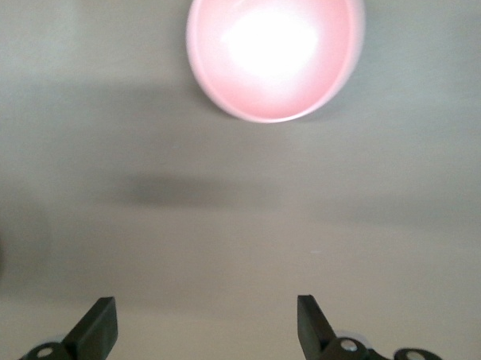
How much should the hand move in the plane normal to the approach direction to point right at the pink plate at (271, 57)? Move 2.1 in to the right and 6.6 in up.
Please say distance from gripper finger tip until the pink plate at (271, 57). My estimate: 9.1 in.
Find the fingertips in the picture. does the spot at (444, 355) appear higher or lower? In the picture, the spot at (444, 355) appears lower than the fingertips.
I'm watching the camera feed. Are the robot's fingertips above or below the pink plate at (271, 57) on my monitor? The robot's fingertips appear below the pink plate at (271, 57) in the photo.
